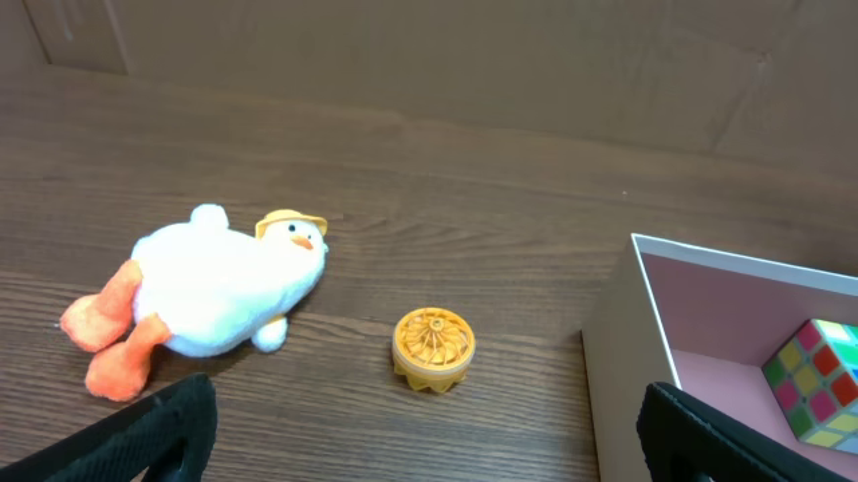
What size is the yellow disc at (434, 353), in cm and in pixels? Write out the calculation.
Actual size ≈ 5.4 cm
Edge pixels: (434, 308), (434, 390)
Apparent size = 390 − 308 = 82 px
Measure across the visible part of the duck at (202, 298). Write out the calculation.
Actual size ≈ 7.9 cm
Edge pixels: (177, 224), (221, 354)
Apparent size = √((221 − 177)² + (354 − 224)²) = 137 px
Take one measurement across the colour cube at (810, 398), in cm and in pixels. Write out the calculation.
Actual size ≈ 7.5 cm
Edge pixels: (810, 320), (810, 443)
Apparent size = 443 − 320 = 123 px
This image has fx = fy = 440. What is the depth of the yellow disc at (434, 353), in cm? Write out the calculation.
Distance from the camera = focal length × actual size ÷ apparent size = 440 × 5.4 ÷ 82 = 29.0 cm
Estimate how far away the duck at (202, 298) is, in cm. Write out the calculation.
Distance from the camera = focal length × actual size ÷ apparent size = 440 × 7.9 ÷ 137 = 25.4 cm
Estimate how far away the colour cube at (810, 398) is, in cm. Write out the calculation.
Distance from the camera = focal length × actual size ÷ apparent size = 440 × 7.5 ÷ 123 = 26.8 cm
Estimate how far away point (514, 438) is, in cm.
25.3
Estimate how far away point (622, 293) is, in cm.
25.7
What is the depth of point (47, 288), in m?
0.296
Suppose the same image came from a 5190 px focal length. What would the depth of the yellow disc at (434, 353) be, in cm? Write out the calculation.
Distance from the camera = focal length × actual size ÷ apparent size = 5190 × 5.4 ÷ 82 = 341.8 cm
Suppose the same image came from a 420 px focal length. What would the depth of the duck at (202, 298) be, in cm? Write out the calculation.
Distance from the camera = focal length × actual size ÷ apparent size = 420 × 7.9 ÷ 137 = 24.2 cm
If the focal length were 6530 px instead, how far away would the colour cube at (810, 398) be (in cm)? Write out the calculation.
Distance from the camera = focal length × actual size ÷ apparent size = 6530 × 7.5 ÷ 123 = 398.2 cm
